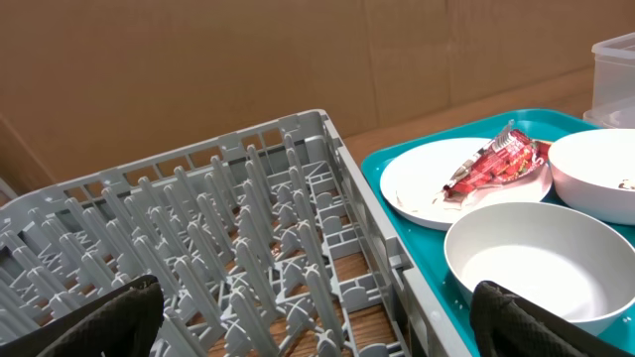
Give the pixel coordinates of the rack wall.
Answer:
[357,218]

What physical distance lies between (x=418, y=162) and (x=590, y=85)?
1.256 feet

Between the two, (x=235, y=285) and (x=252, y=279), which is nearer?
(x=252, y=279)

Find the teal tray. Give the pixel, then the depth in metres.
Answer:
[425, 243], 0.334 metres

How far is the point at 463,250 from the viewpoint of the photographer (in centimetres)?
28.3

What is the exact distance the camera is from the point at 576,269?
0.836 ft

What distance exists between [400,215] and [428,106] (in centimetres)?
33.0

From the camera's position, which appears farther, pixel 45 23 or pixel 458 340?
pixel 45 23

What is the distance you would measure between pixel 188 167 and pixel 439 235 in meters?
0.386

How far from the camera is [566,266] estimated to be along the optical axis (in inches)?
10.29

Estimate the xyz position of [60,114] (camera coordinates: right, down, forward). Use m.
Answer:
(-0.446, -0.112, 0.550)

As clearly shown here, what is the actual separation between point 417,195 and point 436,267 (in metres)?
0.116

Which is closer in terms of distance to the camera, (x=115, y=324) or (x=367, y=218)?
(x=115, y=324)

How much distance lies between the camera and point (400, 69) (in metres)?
0.582

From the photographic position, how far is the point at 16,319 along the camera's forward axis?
0.345 m

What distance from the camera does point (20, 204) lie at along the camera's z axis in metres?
0.460

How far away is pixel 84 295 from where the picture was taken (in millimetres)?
397

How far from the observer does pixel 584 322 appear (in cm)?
18.5

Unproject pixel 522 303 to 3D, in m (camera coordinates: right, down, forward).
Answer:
(0.049, 0.030, 0.076)
